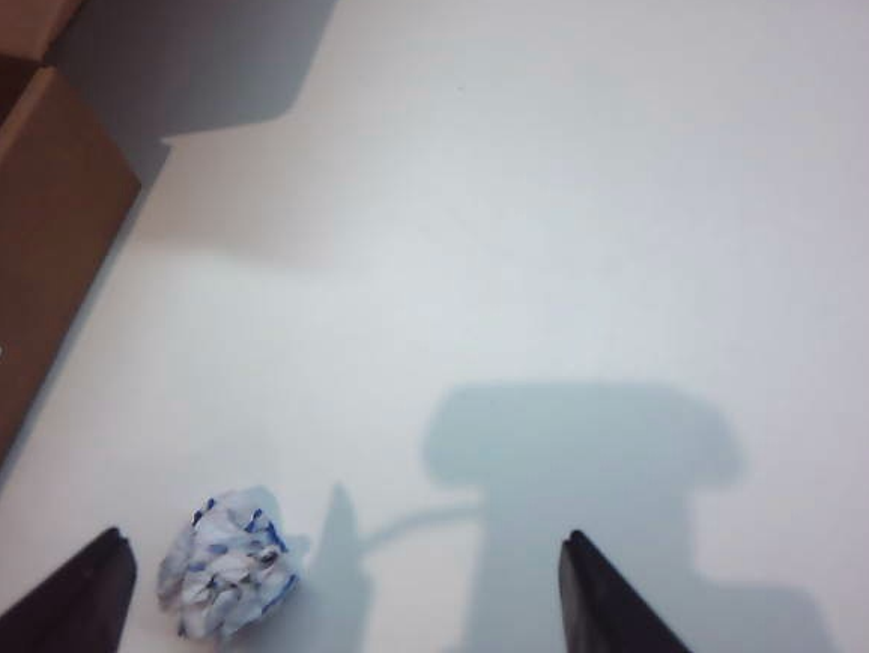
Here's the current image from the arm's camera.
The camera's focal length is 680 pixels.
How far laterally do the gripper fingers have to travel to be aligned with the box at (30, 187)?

That's 103 mm left.

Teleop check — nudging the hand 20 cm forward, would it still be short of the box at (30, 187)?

no

